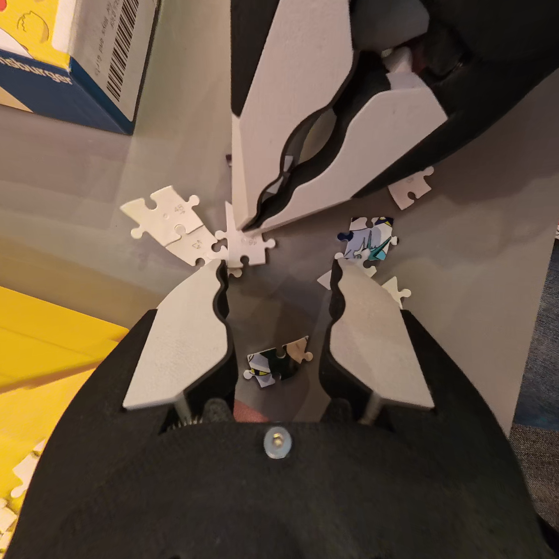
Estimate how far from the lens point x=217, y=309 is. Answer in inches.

3.8 inches

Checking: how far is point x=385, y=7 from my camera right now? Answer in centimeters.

6.8 centimeters

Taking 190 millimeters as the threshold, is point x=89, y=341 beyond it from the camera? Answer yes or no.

No

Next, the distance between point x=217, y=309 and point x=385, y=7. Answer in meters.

0.111 meters

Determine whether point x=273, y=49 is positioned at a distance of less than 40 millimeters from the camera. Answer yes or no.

No

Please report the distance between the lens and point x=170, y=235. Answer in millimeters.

138 millimeters

